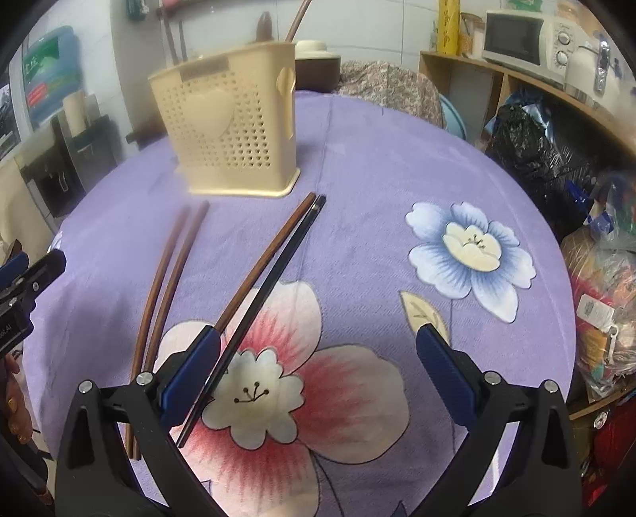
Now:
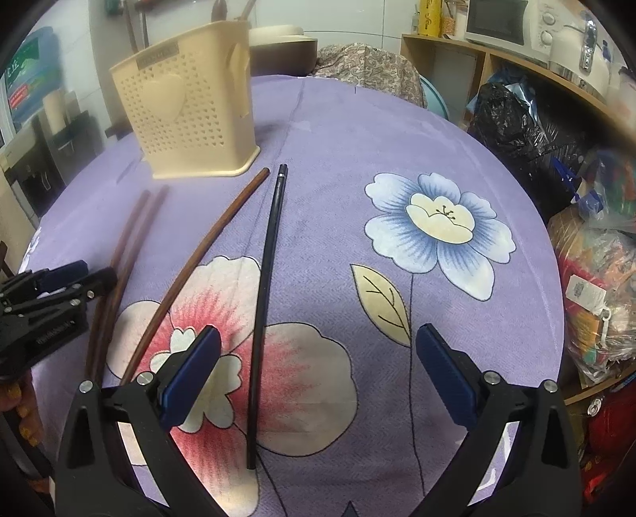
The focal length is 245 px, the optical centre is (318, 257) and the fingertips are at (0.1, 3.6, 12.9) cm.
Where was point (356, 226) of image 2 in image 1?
[400, 254]
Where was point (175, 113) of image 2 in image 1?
[220, 131]
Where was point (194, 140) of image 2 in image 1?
[238, 159]
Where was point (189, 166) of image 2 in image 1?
[229, 184]
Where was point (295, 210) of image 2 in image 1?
[344, 236]
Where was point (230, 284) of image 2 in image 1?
[288, 307]
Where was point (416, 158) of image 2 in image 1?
[448, 187]
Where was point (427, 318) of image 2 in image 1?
[463, 339]
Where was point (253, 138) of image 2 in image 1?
[295, 160]
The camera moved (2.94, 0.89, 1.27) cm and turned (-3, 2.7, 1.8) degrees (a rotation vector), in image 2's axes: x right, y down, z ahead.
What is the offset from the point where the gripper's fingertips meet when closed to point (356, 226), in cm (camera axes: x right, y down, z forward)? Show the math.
Same point in image 1: (400, 254)
Lens distortion: too large to triangulate
Estimated depth ≈ 17.9 cm
Right of the camera = (x - centre x) * depth / focal length = (356 - 318) * 17.9 / 245 = 2.8 cm
Down from the camera = (y - centre y) * depth / focal length = (226 - 257) * 17.9 / 245 = -2.3 cm
Offset = (right, down, depth) - fingertips = (2.8, -2.3, 17.9) - (0.1, 3.6, 12.9) = (2.7, -5.9, 5.0) cm
Would the fingertips close on that exact spot? no
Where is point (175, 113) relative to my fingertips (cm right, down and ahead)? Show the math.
Same point in image 1: (220, 131)
Lens distortion: too large to triangulate
Estimated depth ≈ 17.0 cm
Right of the camera ≈ -13.3 cm
Down from the camera ≈ -13.3 cm
Offset = (right, down, depth) - fingertips = (-13.3, -13.3, 17.0) - (0.1, 3.6, 12.9) = (-13.4, -16.9, 4.1) cm
Would the fingertips close on that exact spot? no
